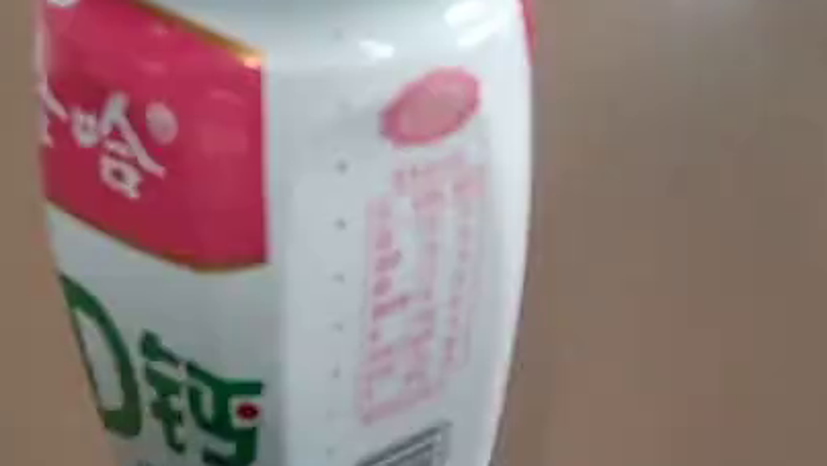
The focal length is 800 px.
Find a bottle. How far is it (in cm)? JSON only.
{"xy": [284, 44], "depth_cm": 6.4}
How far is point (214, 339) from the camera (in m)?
0.077
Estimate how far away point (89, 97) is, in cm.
7.0
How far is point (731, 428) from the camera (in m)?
0.227
